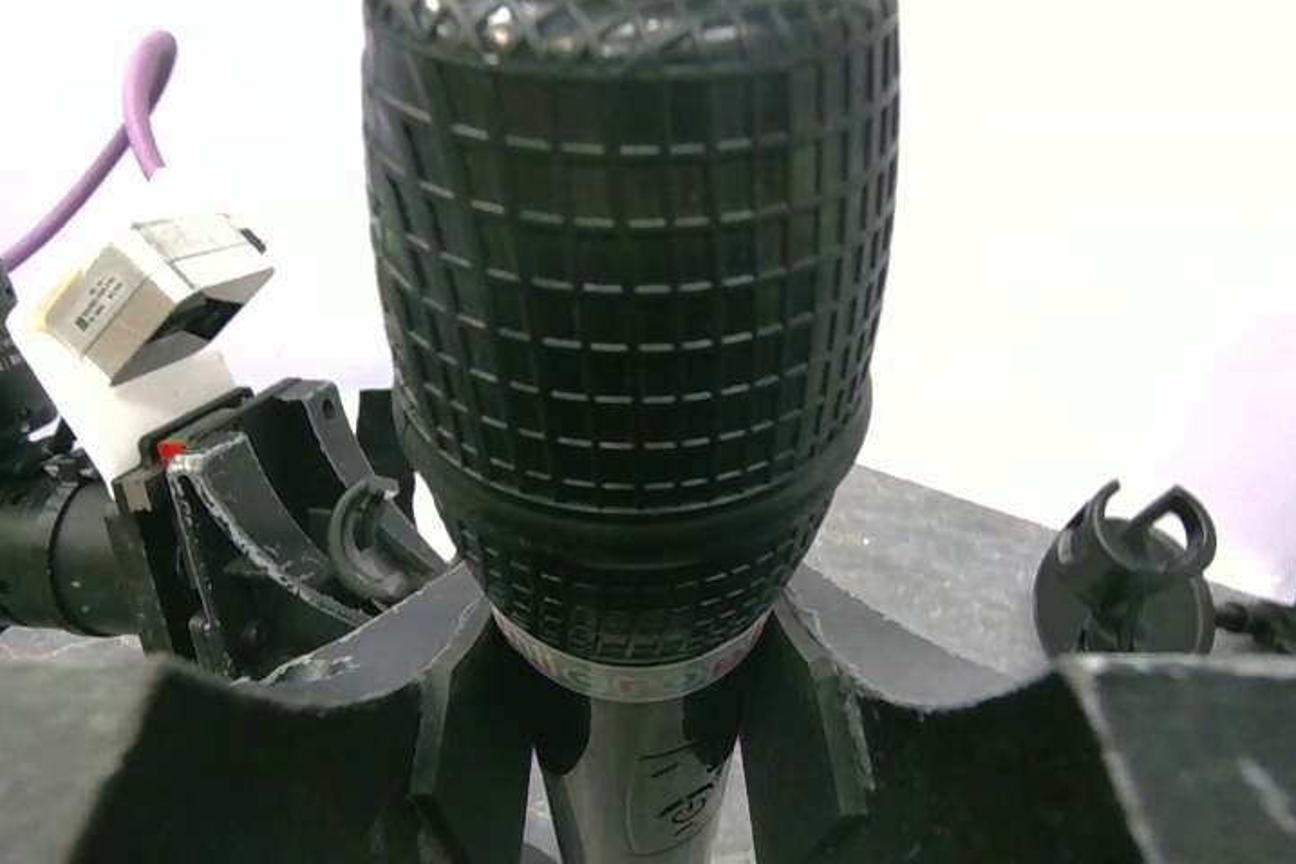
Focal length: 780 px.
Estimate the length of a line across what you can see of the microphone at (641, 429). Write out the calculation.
True span ≈ 4.3 cm
Endpoints: (400, 429), (864, 429)
Span in the image = 864 − 400 = 464 px
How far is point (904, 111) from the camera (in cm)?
66.1
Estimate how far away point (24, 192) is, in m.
0.635
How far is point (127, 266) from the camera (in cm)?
19.3
